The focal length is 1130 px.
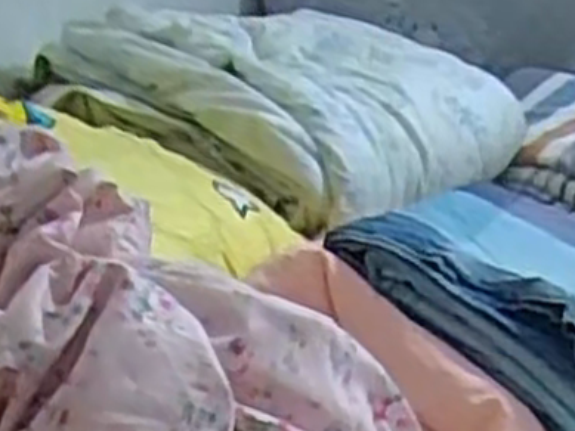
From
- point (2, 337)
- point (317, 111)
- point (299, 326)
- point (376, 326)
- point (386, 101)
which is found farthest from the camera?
point (386, 101)

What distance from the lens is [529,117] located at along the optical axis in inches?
62.97

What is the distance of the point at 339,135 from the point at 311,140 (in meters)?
0.048

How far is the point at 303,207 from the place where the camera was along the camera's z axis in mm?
1134

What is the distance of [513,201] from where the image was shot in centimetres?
120.4

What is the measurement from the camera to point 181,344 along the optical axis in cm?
49.5

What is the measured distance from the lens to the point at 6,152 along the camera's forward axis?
596mm

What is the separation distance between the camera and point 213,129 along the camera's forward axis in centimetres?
114.8

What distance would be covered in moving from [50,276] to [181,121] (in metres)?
0.677

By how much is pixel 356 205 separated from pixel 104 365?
70.2cm

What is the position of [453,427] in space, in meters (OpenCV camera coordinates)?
(0.124, 0.159, 0.844)

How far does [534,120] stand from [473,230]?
560mm

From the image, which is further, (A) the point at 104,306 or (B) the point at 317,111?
(B) the point at 317,111

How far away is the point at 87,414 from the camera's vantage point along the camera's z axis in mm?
457

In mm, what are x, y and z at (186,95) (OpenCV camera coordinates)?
(-102, -122, 1162)

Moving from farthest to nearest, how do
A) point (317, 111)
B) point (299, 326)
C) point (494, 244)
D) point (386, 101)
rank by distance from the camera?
point (386, 101) → point (317, 111) → point (494, 244) → point (299, 326)

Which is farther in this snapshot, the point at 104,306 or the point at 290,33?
the point at 290,33

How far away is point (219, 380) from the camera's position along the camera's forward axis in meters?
0.491

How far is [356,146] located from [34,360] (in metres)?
0.756

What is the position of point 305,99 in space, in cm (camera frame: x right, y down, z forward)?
(1.9, -12.1, 118.7)

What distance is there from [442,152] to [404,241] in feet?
1.376

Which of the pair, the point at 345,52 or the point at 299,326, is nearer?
the point at 299,326

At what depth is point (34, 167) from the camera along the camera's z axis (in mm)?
587
